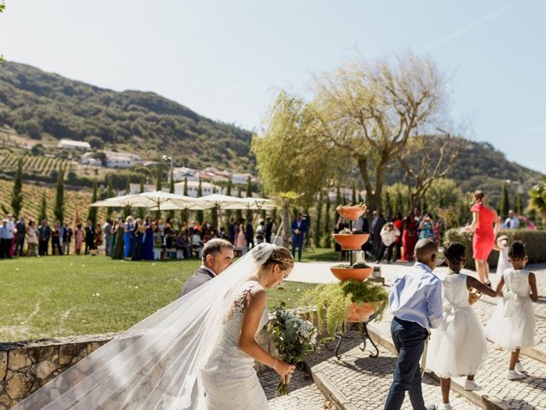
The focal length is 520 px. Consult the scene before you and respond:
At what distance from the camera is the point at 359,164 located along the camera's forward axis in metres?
26.1

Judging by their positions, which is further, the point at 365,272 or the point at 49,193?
the point at 49,193

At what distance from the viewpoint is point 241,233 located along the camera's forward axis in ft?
78.5

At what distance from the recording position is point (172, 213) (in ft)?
149

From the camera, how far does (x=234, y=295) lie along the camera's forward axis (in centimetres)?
363

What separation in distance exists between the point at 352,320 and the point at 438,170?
2207 cm

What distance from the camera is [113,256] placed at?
68.5 ft

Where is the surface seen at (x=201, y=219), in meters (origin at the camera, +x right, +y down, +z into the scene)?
(-6.40, 1.26, 46.31)

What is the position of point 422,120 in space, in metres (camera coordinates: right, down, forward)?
(7.49, -4.25, 25.78)

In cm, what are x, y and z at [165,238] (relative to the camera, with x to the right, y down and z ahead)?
(-471, 148, 2267)

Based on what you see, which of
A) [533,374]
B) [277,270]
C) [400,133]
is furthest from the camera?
[400,133]

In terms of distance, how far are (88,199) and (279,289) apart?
67680mm

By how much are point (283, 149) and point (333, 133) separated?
261 centimetres

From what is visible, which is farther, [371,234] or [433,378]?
[371,234]

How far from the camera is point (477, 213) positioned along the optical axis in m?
9.57

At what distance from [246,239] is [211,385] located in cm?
2127

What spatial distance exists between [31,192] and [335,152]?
199 ft

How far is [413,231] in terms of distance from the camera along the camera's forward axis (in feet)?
59.9

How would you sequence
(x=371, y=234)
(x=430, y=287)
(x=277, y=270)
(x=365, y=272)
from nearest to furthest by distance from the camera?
(x=277, y=270)
(x=430, y=287)
(x=365, y=272)
(x=371, y=234)

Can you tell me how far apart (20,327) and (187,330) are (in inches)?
175

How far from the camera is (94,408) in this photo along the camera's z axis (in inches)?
161

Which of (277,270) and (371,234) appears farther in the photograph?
(371,234)

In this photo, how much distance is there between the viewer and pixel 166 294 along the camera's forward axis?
35.4 feet
